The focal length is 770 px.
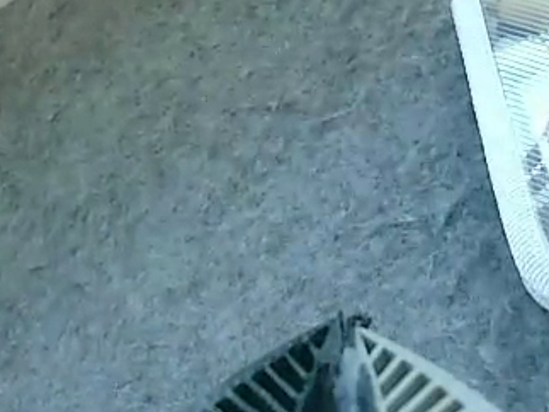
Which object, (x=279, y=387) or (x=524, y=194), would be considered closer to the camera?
(x=279, y=387)

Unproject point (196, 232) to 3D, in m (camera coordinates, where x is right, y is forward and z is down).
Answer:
(-0.030, 0.299, 0.010)

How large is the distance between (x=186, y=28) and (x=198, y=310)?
0.500ft

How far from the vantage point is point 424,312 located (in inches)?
9.15

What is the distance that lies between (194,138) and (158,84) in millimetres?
46

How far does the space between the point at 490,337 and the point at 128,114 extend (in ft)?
0.67

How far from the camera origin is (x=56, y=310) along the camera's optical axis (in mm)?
315

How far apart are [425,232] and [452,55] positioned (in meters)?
0.07

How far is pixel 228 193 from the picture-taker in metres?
0.30

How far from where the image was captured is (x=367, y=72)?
29.8 cm

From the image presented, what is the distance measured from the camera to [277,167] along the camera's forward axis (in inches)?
11.64

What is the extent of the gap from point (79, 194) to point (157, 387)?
110mm

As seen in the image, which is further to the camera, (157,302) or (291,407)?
(157,302)

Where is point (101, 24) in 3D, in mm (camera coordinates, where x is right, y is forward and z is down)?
(-87, 407, -92)

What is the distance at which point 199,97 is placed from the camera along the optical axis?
0.34 meters

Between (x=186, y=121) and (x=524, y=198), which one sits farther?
(x=186, y=121)

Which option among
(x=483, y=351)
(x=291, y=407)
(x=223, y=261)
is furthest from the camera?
(x=223, y=261)

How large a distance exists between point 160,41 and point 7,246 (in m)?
0.12

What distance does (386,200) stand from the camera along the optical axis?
262 millimetres

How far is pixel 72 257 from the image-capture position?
0.33 meters

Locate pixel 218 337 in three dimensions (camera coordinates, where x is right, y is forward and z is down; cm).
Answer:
(-1.9, 26.8, 4.5)

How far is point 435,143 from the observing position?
26.3cm

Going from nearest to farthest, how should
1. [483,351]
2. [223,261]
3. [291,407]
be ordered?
[291,407] → [483,351] → [223,261]
